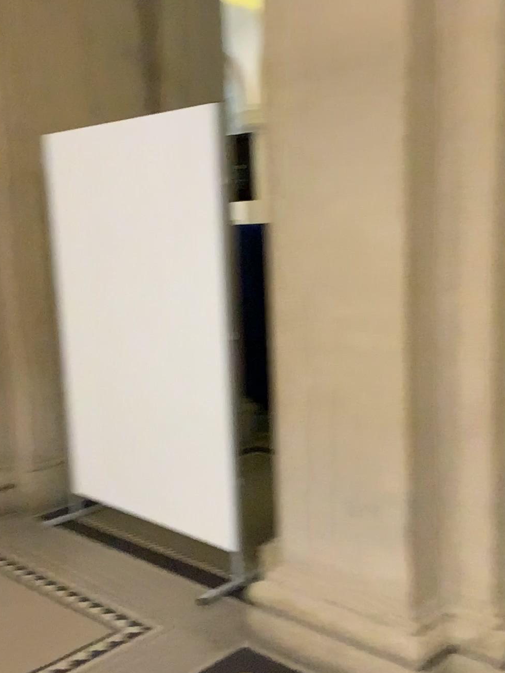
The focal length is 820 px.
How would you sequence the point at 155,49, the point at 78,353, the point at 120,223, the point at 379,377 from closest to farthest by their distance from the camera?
the point at 379,377 < the point at 120,223 < the point at 78,353 < the point at 155,49

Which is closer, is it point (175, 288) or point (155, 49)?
point (175, 288)

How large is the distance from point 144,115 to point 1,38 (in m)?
0.86

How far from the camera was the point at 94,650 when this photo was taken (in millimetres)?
2884

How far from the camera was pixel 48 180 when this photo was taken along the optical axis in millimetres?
3994

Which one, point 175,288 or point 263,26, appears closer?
point 263,26

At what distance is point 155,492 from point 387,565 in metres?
1.42

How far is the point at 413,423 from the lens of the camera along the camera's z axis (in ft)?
8.31

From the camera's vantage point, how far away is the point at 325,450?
104 inches

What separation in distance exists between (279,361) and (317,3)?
3.67ft

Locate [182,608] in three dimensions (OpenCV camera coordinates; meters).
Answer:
(-0.27, 1.06, 3.17)

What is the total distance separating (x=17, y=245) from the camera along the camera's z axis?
13.8 feet

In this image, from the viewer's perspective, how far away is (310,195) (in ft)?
8.41

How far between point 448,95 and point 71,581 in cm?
244

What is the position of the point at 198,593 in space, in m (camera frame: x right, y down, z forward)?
(-0.22, 1.04, 3.31)

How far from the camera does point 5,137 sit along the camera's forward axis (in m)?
4.14

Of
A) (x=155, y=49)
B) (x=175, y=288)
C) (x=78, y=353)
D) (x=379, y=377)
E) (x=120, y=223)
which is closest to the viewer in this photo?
(x=379, y=377)

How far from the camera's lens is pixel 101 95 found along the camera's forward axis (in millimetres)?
4591

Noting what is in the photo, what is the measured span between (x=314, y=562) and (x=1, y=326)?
7.46ft

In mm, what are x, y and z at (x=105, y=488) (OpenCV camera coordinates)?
(-720, 747, 3998)

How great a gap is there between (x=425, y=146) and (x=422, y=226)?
238 millimetres

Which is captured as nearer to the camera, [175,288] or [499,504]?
[499,504]

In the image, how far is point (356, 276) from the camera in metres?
2.48
